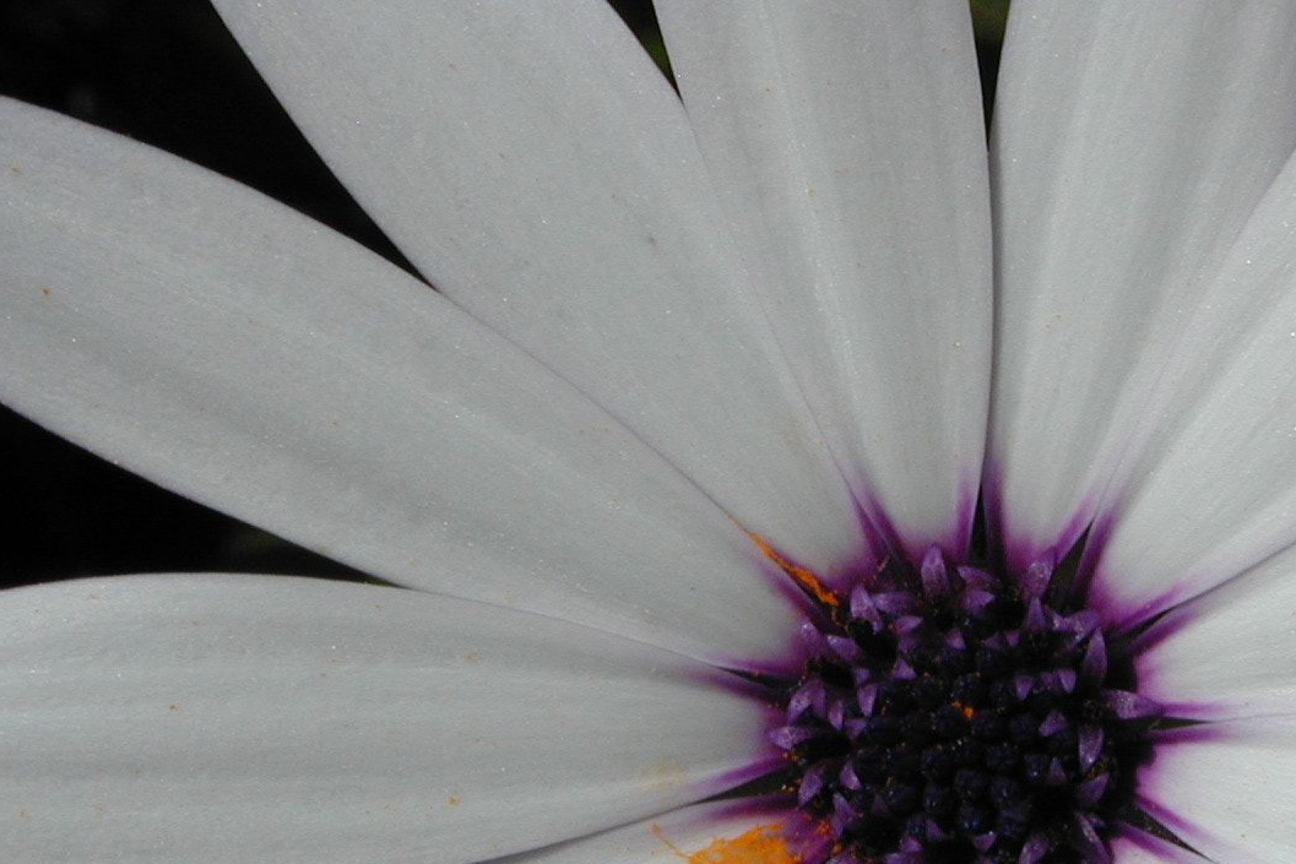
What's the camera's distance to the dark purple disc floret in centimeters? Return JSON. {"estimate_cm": 7.8}
